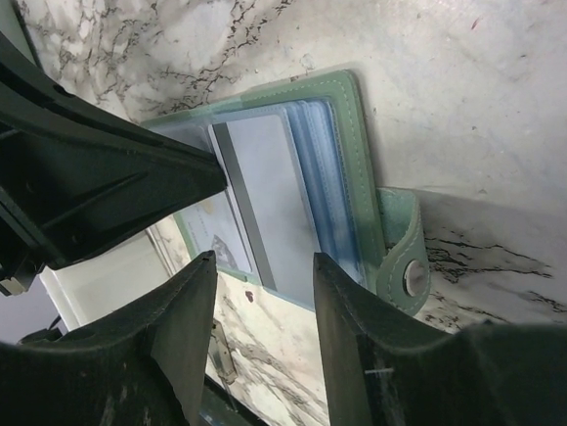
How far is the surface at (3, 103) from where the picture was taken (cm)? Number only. 13.7
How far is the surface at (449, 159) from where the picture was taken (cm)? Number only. 11.6
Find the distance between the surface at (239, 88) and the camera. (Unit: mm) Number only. 170
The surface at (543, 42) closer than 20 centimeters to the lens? Yep
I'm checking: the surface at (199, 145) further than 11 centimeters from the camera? Yep
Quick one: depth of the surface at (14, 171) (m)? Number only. 0.151
